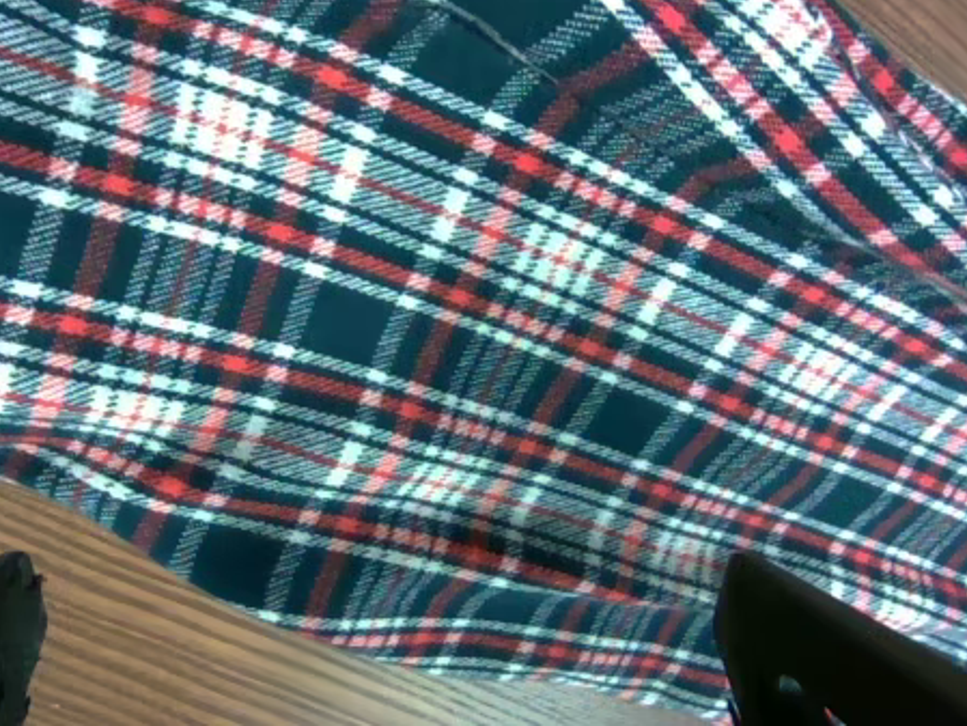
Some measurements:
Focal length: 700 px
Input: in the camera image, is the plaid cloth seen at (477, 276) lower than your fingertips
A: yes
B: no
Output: B
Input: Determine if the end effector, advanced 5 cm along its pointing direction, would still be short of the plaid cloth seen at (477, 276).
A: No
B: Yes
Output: B
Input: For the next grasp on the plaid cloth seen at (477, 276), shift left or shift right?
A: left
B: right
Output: B
